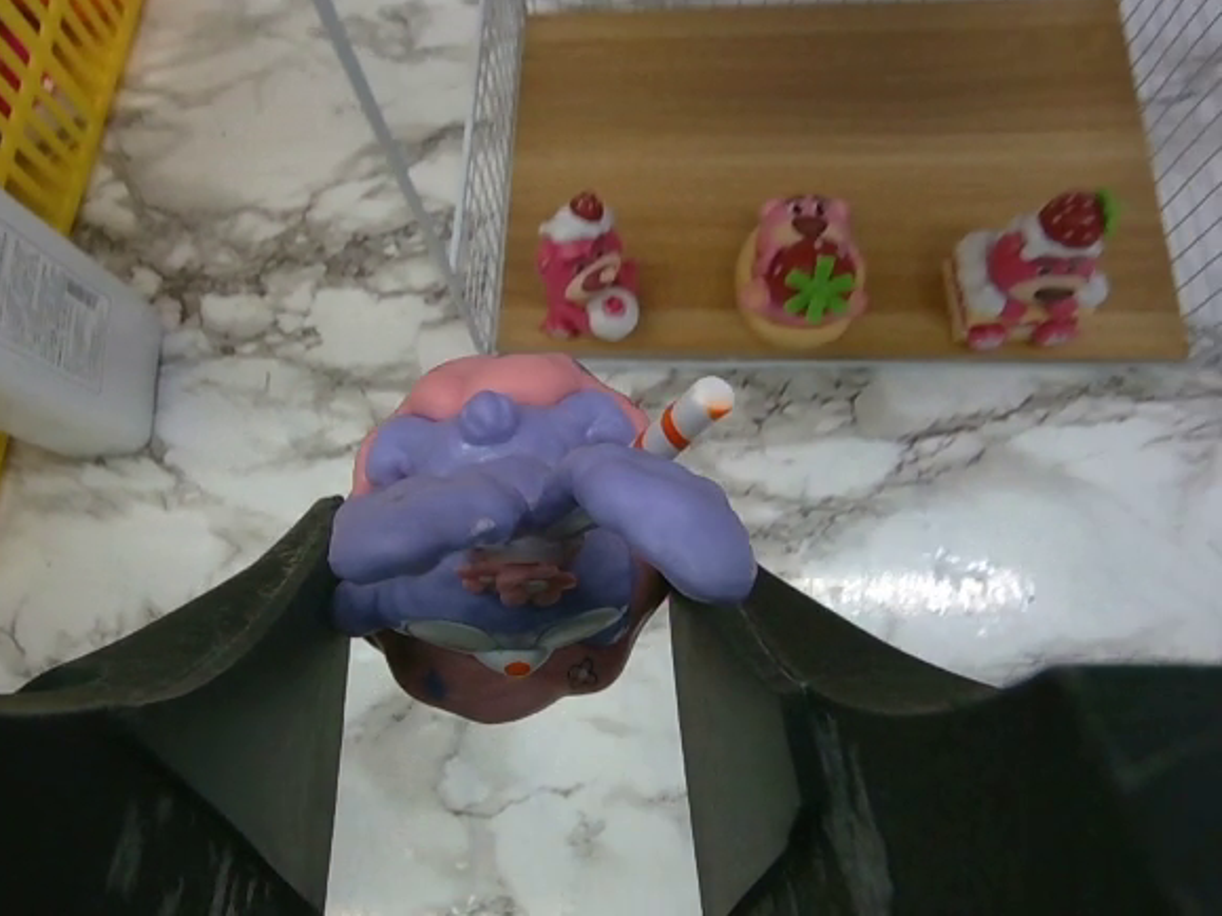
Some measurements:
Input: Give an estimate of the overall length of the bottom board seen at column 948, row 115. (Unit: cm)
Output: 28.7 cm
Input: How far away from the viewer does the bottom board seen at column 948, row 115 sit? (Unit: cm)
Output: 38.4 cm
